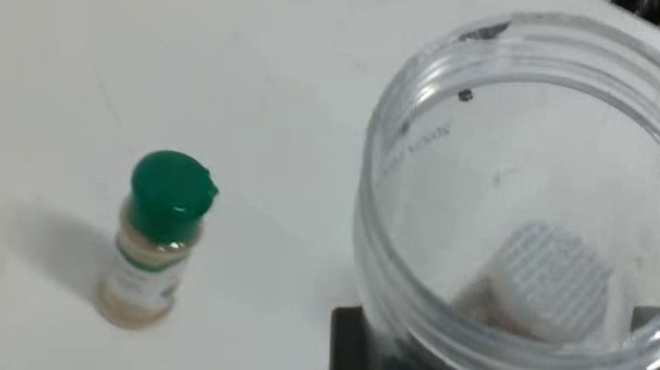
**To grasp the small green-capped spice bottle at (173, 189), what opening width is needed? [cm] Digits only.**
3

